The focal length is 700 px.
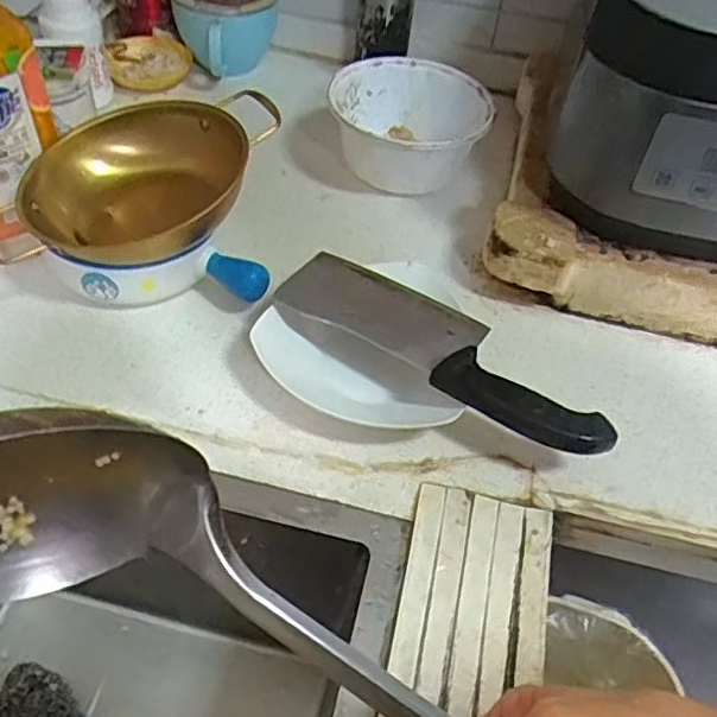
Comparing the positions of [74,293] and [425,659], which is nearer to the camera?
[425,659]

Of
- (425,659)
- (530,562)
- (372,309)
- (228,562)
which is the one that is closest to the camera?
(228,562)

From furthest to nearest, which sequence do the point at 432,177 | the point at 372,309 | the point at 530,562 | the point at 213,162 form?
1. the point at 432,177
2. the point at 213,162
3. the point at 372,309
4. the point at 530,562

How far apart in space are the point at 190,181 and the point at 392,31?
34.2 centimetres

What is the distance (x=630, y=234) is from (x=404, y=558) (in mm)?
333

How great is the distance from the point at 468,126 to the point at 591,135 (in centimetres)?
16.0

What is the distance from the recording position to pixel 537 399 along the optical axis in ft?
1.61

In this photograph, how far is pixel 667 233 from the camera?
0.57 m

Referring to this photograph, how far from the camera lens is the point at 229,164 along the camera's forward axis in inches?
24.44

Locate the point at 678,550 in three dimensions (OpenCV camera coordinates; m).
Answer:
(0.228, 0.136, 0.497)

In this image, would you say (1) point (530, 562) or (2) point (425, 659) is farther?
(1) point (530, 562)

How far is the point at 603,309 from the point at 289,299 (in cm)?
28.0

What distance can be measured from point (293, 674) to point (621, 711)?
0.42 meters

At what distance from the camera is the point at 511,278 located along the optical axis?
1.988 ft

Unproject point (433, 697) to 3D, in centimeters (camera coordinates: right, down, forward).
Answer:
(4.5, 20.1, 41.4)

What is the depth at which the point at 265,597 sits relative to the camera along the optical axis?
0.23 meters

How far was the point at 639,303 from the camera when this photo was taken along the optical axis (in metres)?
0.60

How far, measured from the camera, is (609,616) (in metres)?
0.53

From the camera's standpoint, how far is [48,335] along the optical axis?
56.4 cm

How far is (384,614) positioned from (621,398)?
0.885 feet

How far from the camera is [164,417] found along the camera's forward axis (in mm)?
526

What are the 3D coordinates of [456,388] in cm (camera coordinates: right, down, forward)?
(7.0, 2.2, 50.1)

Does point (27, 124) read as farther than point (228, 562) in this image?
Yes
